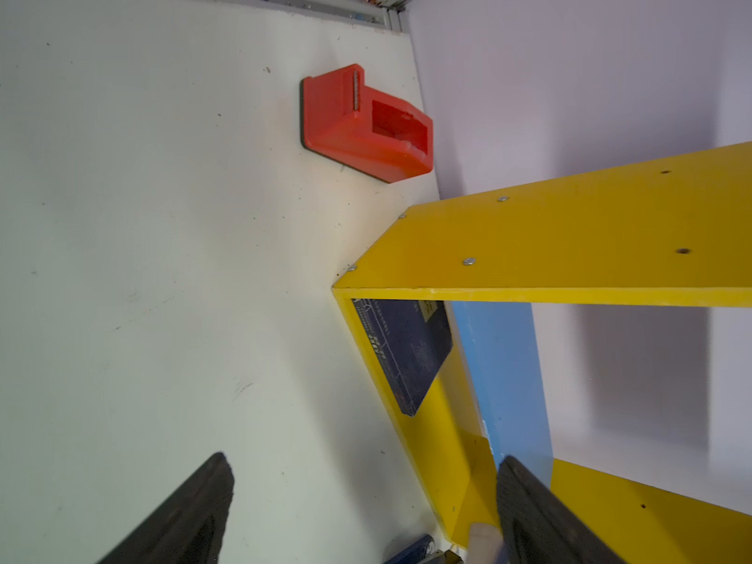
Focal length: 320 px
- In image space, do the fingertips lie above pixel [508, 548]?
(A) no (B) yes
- (B)
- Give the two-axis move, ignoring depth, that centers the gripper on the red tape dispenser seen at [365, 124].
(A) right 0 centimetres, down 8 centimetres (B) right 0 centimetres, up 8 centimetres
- (B)
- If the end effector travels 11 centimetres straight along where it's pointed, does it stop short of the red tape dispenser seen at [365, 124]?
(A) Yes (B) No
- (A)
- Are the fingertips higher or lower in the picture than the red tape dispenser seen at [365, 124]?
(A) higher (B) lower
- (B)
